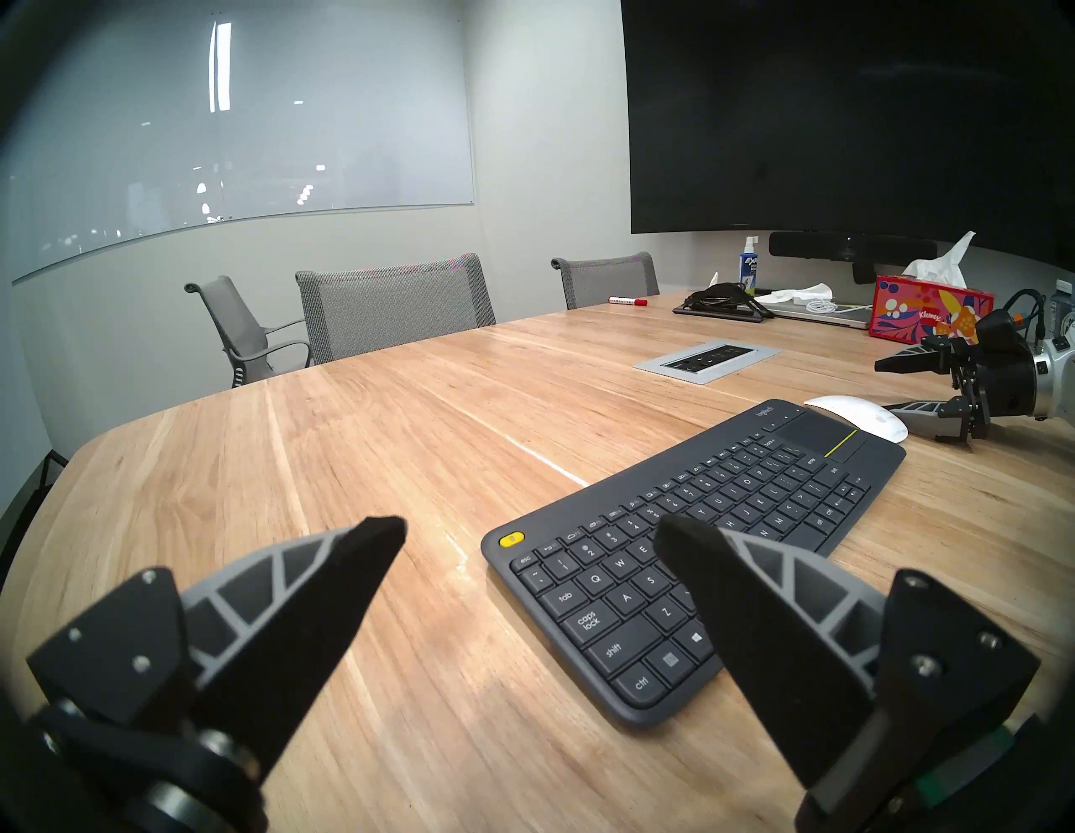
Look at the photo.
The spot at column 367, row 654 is 0 in above the table.
